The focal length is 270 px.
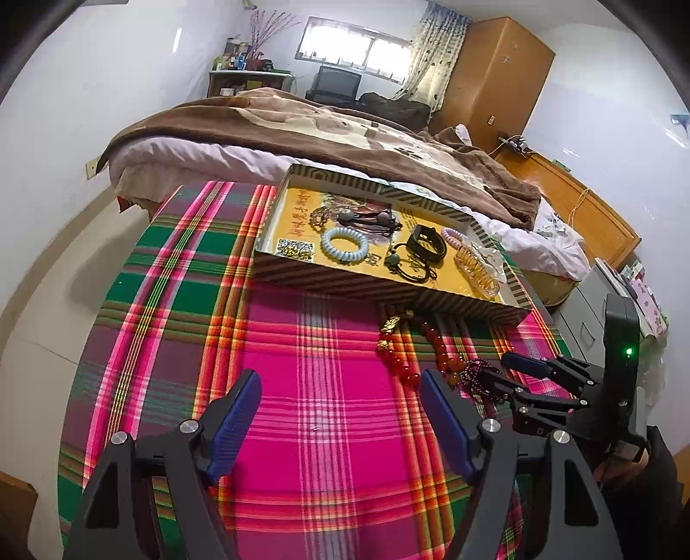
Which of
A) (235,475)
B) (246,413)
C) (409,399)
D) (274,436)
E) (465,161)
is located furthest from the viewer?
(465,161)

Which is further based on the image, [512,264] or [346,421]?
[512,264]

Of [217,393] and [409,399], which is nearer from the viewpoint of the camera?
[217,393]

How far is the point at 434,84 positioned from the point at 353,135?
6.523 feet

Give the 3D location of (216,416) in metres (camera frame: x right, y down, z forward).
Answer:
(-0.045, 0.041, 0.080)

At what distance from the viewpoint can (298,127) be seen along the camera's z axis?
790 millimetres

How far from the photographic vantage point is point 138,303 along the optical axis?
17.3cm

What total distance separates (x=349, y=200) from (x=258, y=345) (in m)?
0.280

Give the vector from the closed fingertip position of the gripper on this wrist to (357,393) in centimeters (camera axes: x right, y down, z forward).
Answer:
(1.1, 3.2, 5.3)

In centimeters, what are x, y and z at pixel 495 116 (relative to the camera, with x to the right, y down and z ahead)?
(126.4, -153.0, 150.8)

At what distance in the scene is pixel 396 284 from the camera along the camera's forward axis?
228 millimetres

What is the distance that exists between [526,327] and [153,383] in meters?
0.419

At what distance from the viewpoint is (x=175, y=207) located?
0.270 metres

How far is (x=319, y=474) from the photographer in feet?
0.448

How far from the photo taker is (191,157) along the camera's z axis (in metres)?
0.491

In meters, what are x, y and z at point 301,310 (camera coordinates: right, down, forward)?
(-0.034, 0.008, 0.221)

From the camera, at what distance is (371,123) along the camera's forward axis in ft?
4.834

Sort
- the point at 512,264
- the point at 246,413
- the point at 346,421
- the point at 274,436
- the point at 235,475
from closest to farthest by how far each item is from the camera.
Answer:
the point at 246,413 < the point at 235,475 < the point at 274,436 < the point at 346,421 < the point at 512,264

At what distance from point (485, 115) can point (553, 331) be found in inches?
84.17

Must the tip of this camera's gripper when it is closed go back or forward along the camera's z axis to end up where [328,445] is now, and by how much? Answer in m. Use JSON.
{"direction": "forward", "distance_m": 0.021}

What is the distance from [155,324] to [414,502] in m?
0.227

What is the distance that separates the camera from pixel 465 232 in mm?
431

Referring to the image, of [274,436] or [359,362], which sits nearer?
[274,436]

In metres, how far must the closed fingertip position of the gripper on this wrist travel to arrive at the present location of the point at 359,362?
0.074

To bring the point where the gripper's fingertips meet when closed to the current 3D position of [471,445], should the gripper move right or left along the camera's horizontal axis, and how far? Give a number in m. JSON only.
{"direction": "right", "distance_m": 0.039}

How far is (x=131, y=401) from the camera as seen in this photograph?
4.91 inches

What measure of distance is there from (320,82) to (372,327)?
107.59 inches
